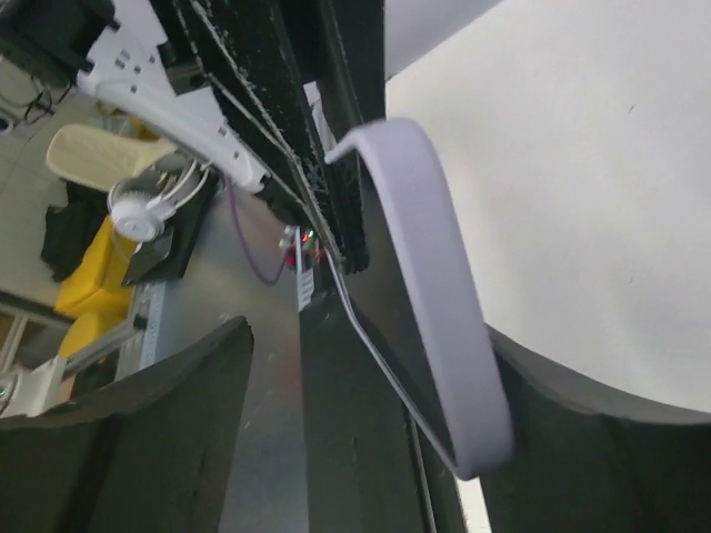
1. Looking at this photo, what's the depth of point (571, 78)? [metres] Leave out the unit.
0.480
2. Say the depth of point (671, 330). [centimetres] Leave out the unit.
32.6
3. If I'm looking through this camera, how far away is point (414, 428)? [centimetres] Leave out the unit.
41.3
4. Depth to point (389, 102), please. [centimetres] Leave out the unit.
66.4
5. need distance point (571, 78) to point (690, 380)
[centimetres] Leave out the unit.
34.1
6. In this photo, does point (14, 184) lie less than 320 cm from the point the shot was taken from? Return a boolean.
True
